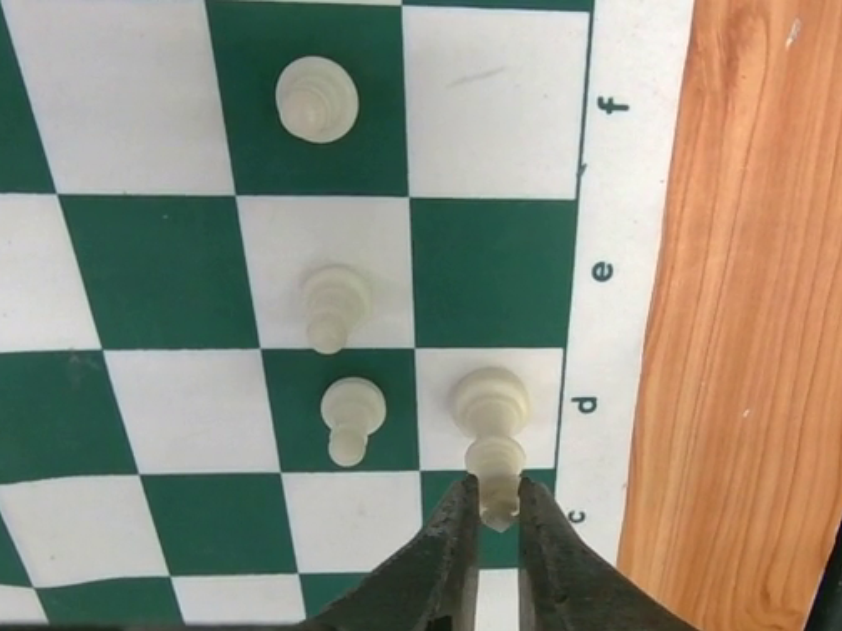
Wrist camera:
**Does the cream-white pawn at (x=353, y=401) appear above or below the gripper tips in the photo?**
Above

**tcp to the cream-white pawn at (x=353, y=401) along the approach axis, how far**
3.3 cm

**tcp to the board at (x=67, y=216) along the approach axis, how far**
4.8 cm

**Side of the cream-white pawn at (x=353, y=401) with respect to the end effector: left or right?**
Left

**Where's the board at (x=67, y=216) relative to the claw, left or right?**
Left

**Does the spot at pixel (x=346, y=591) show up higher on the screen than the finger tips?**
No

